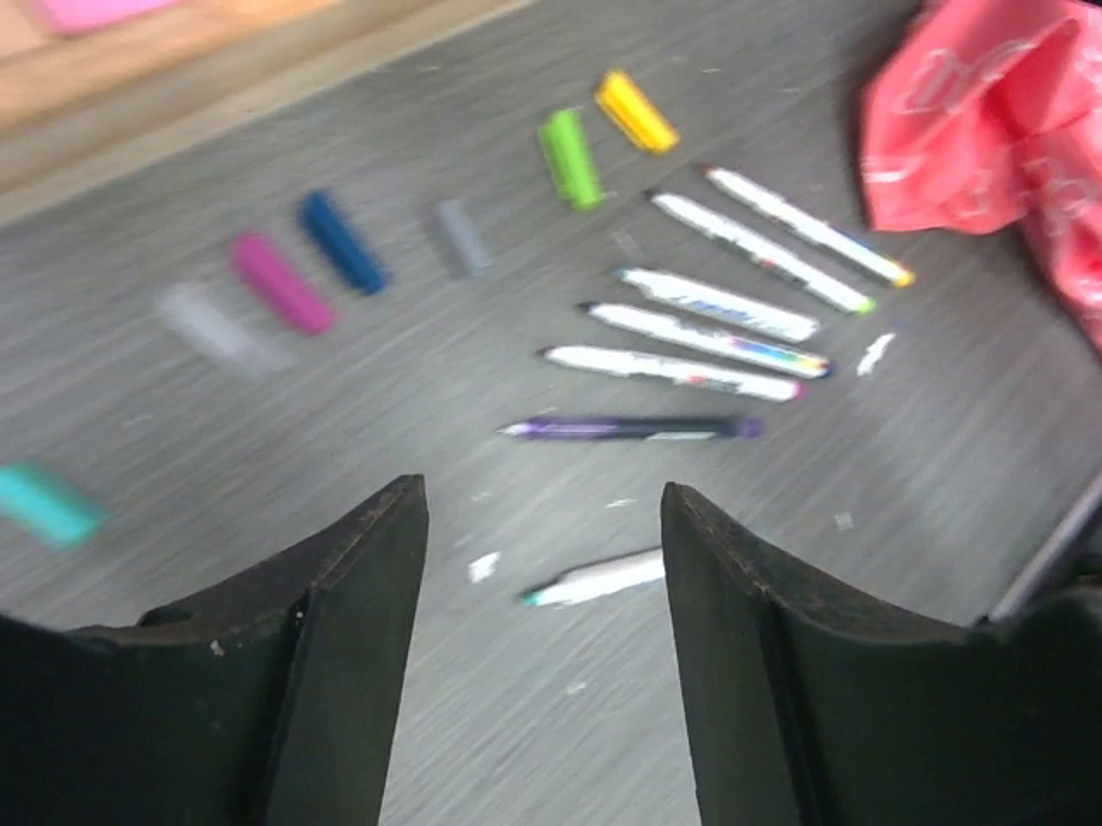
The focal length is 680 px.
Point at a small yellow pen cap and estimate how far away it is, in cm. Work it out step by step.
Pixel: (625, 104)
Endpoints: (603, 79), (666, 150)
Apparent size = √((666 − 603)² + (150 − 79)²) = 95 px
Actual size ≈ 4.2 cm
Depth = focal length × actual size ÷ apparent size = 680 × 4.2 ÷ 95 = 30.1 cm
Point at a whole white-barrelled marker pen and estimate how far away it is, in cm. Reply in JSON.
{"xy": [613, 362], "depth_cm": 28.5}
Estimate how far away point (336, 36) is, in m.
0.233
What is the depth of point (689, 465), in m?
0.302
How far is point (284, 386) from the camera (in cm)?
24.2
